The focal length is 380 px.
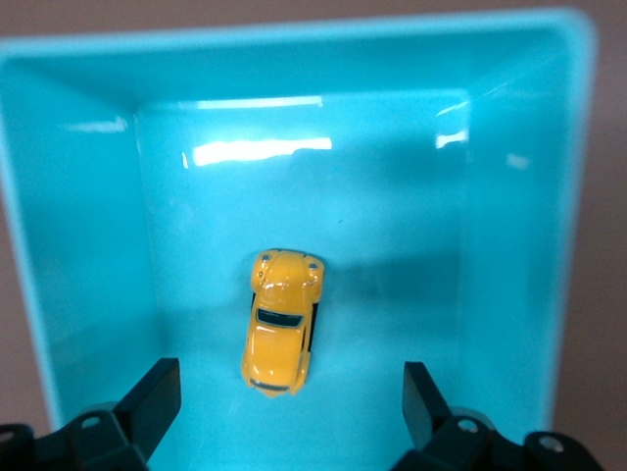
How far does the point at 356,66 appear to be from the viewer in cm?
19.6

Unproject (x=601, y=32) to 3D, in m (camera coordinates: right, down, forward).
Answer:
(0.170, -0.123, 0.226)

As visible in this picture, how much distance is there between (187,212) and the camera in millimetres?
263

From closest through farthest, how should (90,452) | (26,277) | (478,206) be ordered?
(90,452) → (26,277) → (478,206)

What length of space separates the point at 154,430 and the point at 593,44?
30.4 cm

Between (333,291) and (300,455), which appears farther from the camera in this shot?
(300,455)

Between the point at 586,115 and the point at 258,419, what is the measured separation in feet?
1.023

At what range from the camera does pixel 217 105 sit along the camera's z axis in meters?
0.246

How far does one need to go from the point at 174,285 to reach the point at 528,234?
0.748ft

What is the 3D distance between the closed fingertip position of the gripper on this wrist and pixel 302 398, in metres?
0.139

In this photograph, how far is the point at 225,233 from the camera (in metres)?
0.265

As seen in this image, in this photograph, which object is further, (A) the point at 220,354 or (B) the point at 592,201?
(A) the point at 220,354

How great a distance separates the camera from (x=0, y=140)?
6.25 inches

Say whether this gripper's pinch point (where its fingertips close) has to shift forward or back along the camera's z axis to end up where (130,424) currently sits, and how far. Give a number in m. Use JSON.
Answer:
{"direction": "back", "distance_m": 0.050}

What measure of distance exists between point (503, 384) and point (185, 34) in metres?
0.289

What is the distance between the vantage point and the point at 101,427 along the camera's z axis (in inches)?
4.08

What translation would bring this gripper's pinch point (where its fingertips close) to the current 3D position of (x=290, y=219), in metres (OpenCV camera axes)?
(-0.008, -0.076, 0.097)

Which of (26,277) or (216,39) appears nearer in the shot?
(216,39)

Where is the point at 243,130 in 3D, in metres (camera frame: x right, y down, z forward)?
(-0.048, -0.071, 0.249)

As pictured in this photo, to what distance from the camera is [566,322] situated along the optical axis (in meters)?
0.265

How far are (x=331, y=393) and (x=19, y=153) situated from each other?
0.799 ft

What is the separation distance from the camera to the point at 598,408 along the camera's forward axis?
0.912ft

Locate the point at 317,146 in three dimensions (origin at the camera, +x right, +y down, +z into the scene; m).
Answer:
(0.001, -0.061, 0.249)

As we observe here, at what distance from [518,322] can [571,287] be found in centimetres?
9.0

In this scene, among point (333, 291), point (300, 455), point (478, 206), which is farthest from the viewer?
point (300, 455)

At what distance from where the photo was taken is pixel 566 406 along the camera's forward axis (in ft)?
0.915

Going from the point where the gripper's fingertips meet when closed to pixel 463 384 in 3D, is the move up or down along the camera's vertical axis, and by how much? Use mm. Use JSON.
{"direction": "down", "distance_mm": 42}
